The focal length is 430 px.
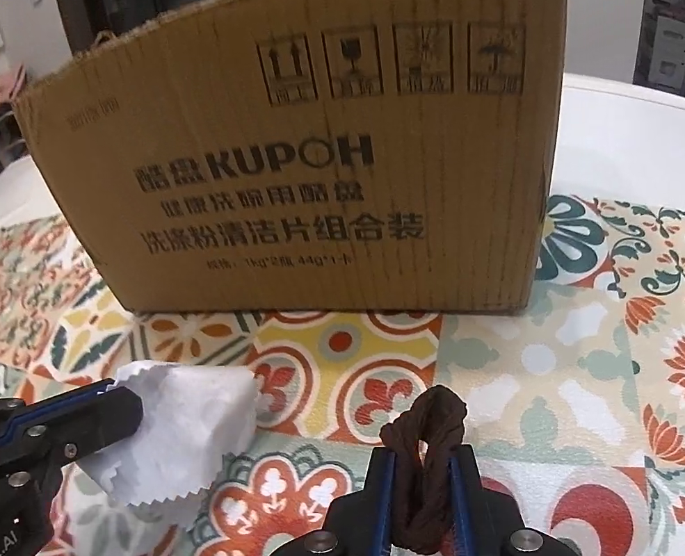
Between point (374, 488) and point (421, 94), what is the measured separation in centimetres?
11.4

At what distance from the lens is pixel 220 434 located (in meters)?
0.150

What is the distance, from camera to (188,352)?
0.711 feet

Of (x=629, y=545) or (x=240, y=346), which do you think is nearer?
(x=629, y=545)

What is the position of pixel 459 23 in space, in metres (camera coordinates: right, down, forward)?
(0.029, -0.075, 0.106)

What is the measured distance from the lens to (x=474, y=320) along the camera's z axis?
194mm

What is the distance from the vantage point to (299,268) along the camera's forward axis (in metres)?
0.193

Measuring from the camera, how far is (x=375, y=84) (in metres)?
0.126

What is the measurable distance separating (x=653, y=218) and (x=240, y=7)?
0.265m

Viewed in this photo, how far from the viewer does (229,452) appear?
0.169 metres

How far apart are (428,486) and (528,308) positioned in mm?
119

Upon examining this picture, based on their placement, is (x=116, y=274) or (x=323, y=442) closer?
(x=323, y=442)

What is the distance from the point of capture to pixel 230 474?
0.162 m

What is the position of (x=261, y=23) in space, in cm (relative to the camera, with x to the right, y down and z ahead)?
(-2.8, -8.0, 11.6)

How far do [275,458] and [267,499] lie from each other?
0.71 inches

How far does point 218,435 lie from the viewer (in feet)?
0.489

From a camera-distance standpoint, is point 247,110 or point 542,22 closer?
point 542,22
